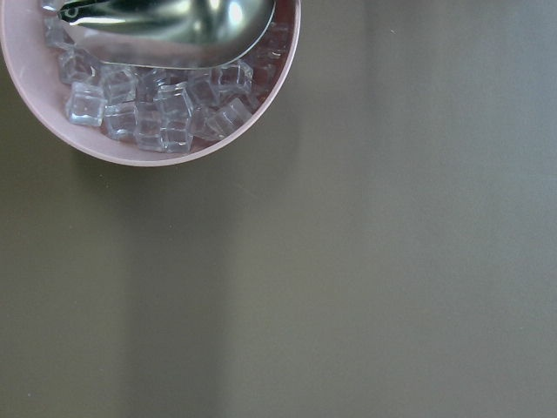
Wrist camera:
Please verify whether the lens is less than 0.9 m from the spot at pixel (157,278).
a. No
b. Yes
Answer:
b
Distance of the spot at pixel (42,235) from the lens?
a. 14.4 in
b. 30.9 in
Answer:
a
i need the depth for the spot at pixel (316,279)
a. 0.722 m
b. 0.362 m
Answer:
b
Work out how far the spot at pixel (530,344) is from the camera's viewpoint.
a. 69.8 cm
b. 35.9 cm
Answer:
b
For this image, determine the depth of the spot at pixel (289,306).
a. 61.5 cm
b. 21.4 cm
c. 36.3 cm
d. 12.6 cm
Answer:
c
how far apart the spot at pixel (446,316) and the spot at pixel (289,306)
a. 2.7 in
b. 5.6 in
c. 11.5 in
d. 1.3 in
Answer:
b
